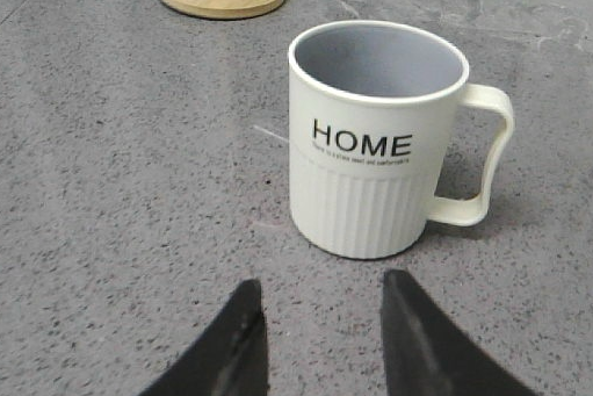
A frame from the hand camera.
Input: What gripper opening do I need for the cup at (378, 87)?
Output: About 10.4 cm.
